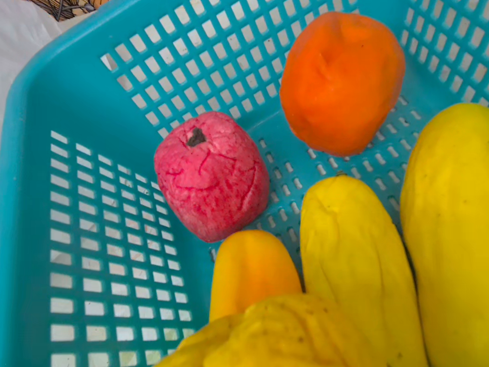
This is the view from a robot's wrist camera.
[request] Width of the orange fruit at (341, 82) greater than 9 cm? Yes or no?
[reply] no
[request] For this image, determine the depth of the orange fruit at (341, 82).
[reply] around 15.4 cm
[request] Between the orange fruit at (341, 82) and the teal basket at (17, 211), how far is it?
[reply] around 15.4 cm
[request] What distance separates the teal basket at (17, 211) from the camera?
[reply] around 12.8 cm
